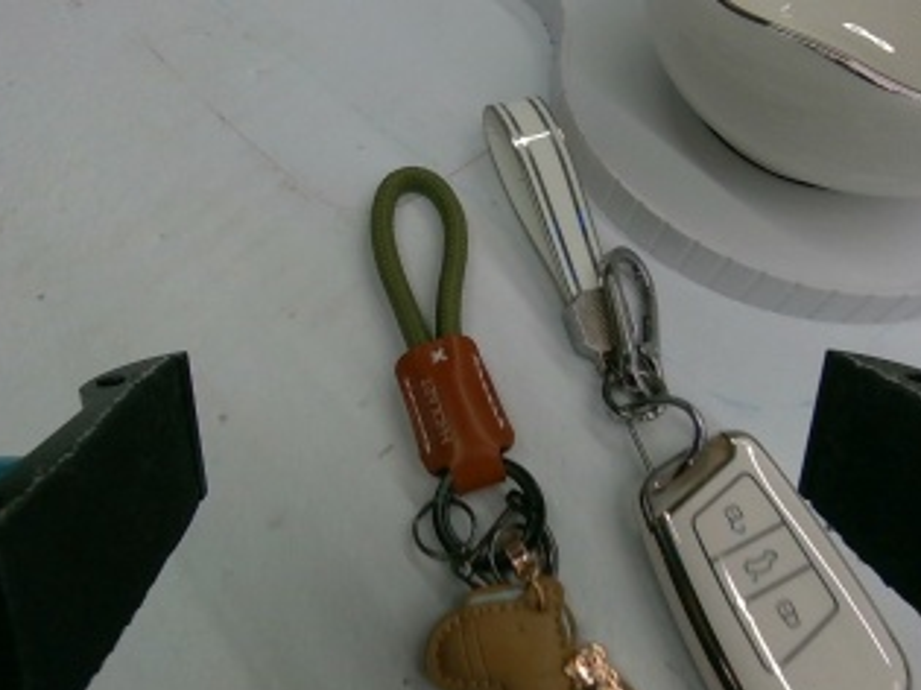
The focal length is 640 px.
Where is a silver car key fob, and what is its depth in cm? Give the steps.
Location: (787, 635)
Edge pixels: (686, 638), (836, 553)
Size in the image = √((836 - 686)² + (638 - 553)²) = 172 px
Physical size ≈ 3.9 cm
Distance = focal length · physical size / size in the image = 640 · 3.9 / 172 = 14.5 cm
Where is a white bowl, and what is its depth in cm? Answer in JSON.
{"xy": [878, 95], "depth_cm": 13.6}
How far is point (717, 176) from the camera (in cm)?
19.5
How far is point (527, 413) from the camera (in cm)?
17.2
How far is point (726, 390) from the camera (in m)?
0.177
